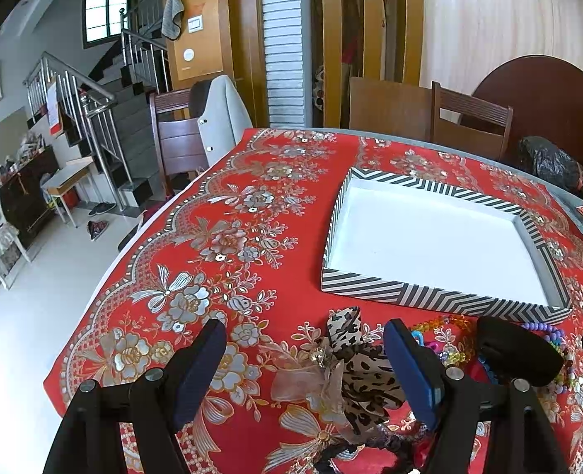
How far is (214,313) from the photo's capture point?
247mm

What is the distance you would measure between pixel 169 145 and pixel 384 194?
1.008 m

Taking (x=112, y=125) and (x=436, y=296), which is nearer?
(x=436, y=296)

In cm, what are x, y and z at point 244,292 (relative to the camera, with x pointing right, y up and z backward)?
(-5.1, -5.9, -26.6)

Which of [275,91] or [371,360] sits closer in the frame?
[371,360]

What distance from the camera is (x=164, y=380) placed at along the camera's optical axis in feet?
0.215

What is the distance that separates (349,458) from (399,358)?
129 millimetres

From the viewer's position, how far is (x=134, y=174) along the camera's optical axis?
1.992 meters

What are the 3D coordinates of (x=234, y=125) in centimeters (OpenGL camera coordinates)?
(-22.8, 44.5, -92.9)

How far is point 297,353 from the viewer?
210 mm

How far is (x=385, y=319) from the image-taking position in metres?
0.228

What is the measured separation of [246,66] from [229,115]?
357mm

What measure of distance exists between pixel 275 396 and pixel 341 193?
0.262 m

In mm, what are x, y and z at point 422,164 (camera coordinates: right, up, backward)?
(291, 170, -505)

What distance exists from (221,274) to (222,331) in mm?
190

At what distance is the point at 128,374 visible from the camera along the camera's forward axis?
0.189 m

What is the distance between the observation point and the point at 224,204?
15.86 inches

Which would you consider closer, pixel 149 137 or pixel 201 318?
pixel 201 318

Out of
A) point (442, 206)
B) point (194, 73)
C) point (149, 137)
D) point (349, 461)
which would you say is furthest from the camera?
point (149, 137)

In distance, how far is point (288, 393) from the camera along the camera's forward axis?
181 mm

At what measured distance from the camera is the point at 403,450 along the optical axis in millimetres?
129

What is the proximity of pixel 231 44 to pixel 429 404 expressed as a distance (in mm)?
1294

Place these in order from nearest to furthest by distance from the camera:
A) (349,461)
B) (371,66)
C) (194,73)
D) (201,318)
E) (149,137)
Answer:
(349,461) < (201,318) < (371,66) < (194,73) < (149,137)
